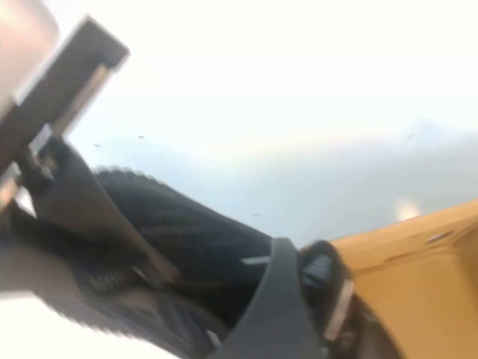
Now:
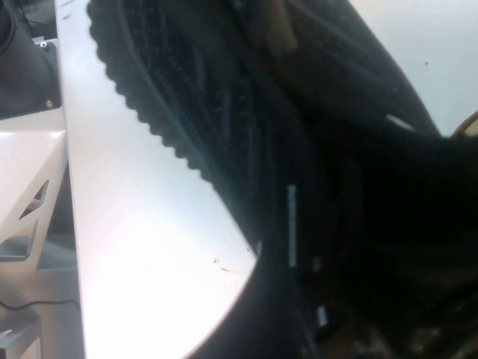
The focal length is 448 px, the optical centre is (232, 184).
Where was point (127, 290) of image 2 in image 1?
out of view
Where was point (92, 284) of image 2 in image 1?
out of view
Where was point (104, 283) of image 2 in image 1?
out of view
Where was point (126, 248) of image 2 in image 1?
out of view
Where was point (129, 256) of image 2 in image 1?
out of view
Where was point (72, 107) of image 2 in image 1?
out of view
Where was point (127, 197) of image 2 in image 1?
out of view
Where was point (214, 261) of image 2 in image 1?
out of view
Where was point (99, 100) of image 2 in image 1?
out of view
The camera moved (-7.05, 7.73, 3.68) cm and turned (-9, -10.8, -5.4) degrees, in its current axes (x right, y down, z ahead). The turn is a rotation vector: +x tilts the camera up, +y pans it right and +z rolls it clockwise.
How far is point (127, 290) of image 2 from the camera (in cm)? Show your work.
Same point in image 1: out of view, so can't triangulate
Estimated depth: about 42.5 cm
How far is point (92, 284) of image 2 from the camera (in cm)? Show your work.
Same point in image 1: out of view, so can't triangulate
Estimated depth: about 42.8 cm
